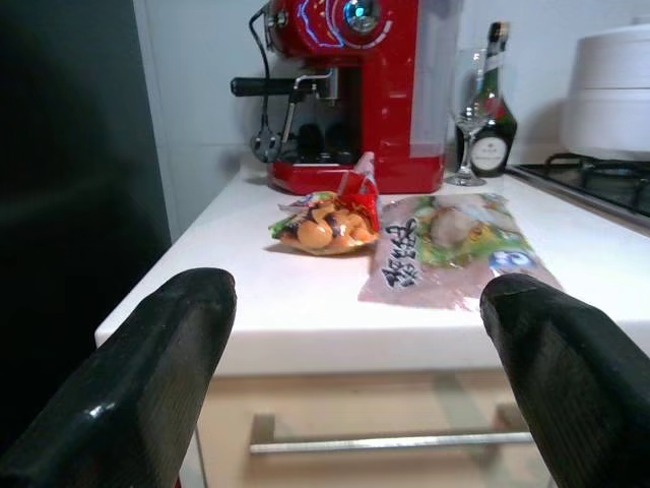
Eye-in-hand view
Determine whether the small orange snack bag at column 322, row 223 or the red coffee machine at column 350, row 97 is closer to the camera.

The small orange snack bag

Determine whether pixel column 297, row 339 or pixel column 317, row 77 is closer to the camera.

Pixel column 297, row 339

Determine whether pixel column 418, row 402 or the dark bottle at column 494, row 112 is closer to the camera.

Pixel column 418, row 402

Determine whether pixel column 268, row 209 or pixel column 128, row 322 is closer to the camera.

Pixel column 128, row 322

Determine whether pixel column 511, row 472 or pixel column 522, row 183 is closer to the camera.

Pixel column 511, row 472

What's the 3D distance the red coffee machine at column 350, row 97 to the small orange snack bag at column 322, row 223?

~13 in

